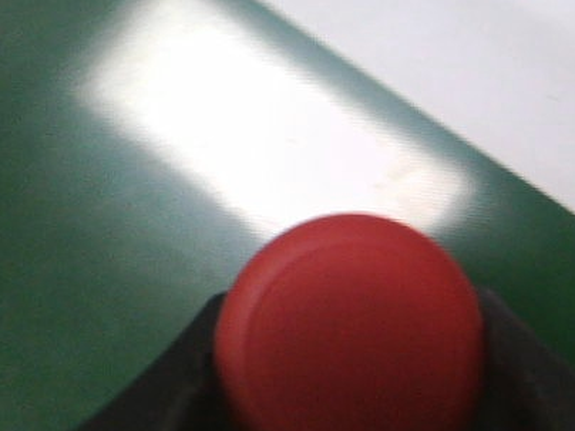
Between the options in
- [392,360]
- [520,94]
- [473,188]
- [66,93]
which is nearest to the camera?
[392,360]

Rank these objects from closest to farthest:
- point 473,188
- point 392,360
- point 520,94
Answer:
1. point 392,360
2. point 473,188
3. point 520,94

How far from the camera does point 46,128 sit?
20.6 cm

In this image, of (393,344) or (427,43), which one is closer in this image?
(393,344)

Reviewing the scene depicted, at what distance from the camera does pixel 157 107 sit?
201mm

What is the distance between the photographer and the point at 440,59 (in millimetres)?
264

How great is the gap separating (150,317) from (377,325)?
11.5 centimetres

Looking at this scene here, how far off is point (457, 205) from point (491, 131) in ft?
0.28

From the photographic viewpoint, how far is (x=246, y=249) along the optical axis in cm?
19.1

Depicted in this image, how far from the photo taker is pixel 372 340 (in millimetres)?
89

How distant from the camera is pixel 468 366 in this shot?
9.0 cm

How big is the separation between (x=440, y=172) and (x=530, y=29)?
11.0 cm

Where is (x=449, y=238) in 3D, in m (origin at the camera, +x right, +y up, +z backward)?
(0.043, -0.006, -0.184)

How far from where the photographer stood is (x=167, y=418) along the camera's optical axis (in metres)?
0.08

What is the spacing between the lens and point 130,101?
20.3cm

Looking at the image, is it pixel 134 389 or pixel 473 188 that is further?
pixel 473 188

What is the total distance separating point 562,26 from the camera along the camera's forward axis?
260 millimetres

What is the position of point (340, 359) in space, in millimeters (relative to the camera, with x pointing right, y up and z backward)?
(7, -18, -90)

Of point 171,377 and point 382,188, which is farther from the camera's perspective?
point 382,188

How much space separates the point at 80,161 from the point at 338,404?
138 mm

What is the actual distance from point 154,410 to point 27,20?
6.31 inches

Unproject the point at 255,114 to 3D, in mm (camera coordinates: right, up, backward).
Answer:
(-9, 28, -195)

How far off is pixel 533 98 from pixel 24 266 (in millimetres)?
183
